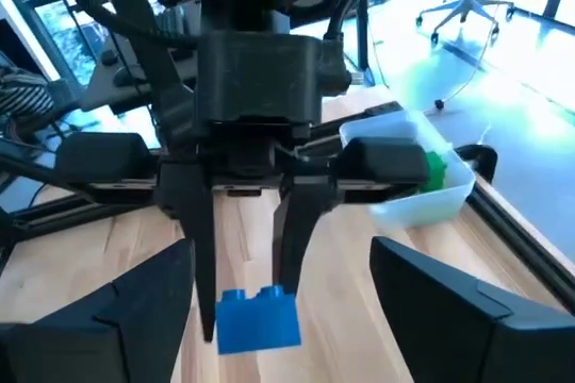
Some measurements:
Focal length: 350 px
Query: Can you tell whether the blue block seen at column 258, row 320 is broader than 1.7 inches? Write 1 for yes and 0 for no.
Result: 0
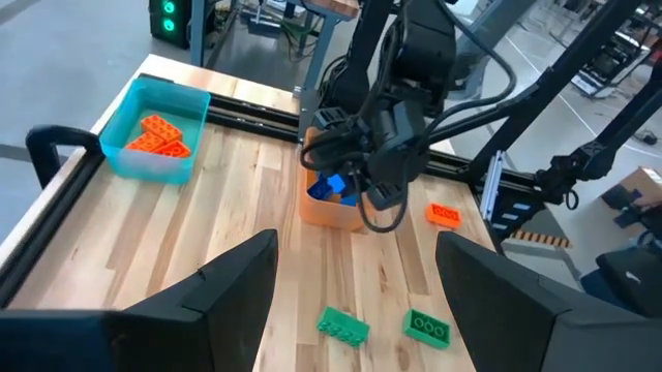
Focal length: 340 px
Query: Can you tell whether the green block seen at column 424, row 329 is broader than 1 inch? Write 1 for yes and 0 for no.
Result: 1
